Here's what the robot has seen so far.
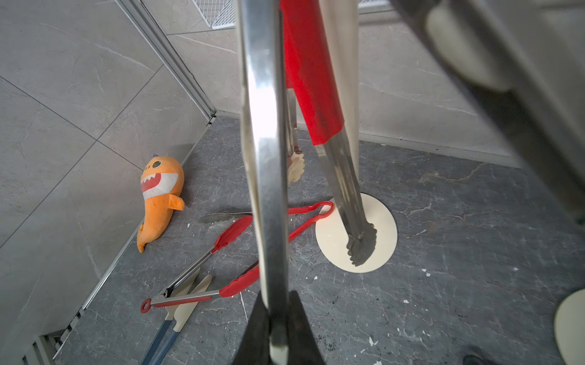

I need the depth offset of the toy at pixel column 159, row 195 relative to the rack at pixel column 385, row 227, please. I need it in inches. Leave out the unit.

5.4

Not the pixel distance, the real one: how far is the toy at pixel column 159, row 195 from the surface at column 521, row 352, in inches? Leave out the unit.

25.9

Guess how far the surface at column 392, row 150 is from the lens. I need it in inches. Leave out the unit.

16.7

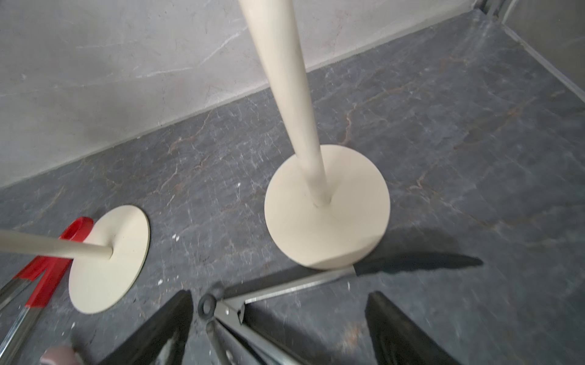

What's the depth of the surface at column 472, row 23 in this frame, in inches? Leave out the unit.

10.9

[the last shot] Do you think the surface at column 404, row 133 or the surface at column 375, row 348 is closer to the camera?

surface at column 375, row 348

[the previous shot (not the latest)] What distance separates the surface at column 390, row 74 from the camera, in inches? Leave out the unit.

13.2

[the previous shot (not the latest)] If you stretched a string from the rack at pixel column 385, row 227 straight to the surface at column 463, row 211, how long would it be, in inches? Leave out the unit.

4.8

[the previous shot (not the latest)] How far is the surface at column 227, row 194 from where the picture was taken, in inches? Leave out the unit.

20.2

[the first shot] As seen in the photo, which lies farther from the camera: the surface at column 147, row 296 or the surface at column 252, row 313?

surface at column 147, row 296

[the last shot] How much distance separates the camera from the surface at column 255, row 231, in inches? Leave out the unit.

9.7

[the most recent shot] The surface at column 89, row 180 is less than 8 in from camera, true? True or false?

false

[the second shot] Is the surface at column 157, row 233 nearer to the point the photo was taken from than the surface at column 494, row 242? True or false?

false

